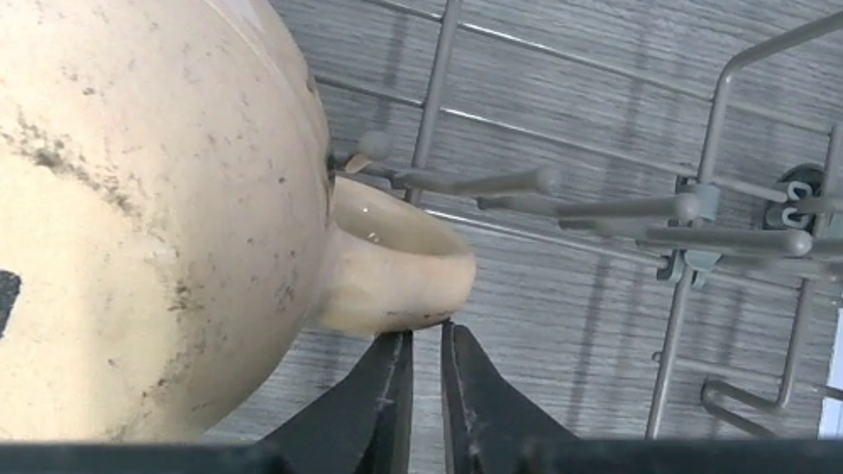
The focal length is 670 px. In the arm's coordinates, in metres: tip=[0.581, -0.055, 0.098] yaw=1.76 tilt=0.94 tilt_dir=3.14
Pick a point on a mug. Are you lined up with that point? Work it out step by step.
Mug: at (129, 224)
Where the gripper would land if lowered straight down: (372, 321)
Error right in the picture ≈ -0.053 m
Error up in the picture ≈ 0.020 m
Picture right, in the arm's axes = (cos(yaw), sin(yaw)) = (cos(1.76), sin(1.76)) = (-0.188, 0.982)
Picture up, in the arm's axes = (-sin(yaw), cos(yaw)) = (-0.982, -0.188)
Move = error right * picture right + error up * picture up = -0.053 * (-0.188, 0.982) + 0.020 * (-0.982, -0.188) = (-0.010, -0.056) m
Goal = tip + move = (0.581, -0.055) + (-0.010, -0.056) = (0.571, -0.111) m
Length of the move = sqrt((-0.010)^2 + (-0.056)^2) = 0.057 m
Lined up (within 0.02 m)? 0.057 >= 0.02, so no
